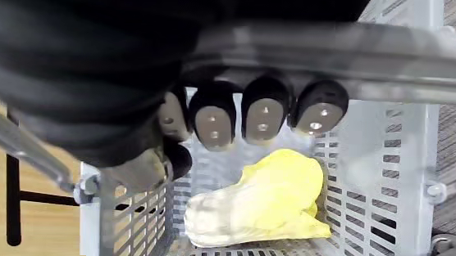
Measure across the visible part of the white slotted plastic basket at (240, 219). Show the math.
Physical size ~ 24.8 cm
Edges: (81, 220), (430, 219)
Size in the image = sqrt((430 - 81)**2 + (220 - 219)**2) = 349 px
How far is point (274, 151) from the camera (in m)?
0.33
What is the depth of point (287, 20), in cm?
6.7
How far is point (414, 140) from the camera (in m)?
0.19
